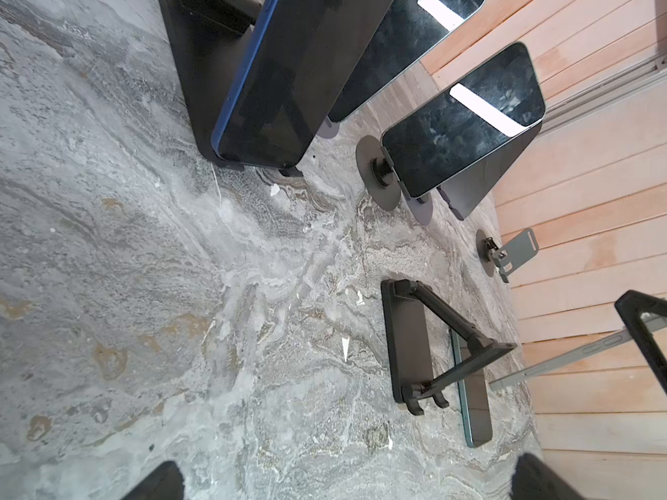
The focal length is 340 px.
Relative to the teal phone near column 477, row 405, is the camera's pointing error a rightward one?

no

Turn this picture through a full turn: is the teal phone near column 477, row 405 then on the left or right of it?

right

